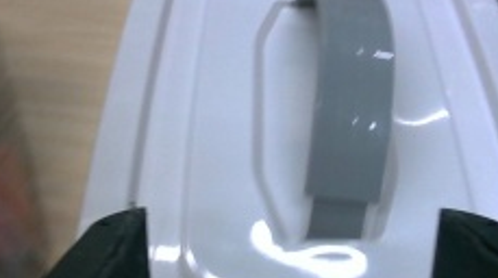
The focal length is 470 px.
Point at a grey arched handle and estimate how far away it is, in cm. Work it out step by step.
Position in the image: (353, 114)
Edges: (316, 108), (390, 104)
Apparent size = √((390 − 316)² + (108 − 104)²) = 74 px
Real size ≈ 2.3 cm
Distance from the camera = focal length × real size ÷ apparent size = 470 × 2.3 ÷ 74 = 14.6 cm
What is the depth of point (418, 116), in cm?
18.9
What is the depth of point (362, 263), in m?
0.15
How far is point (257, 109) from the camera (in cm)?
19.2
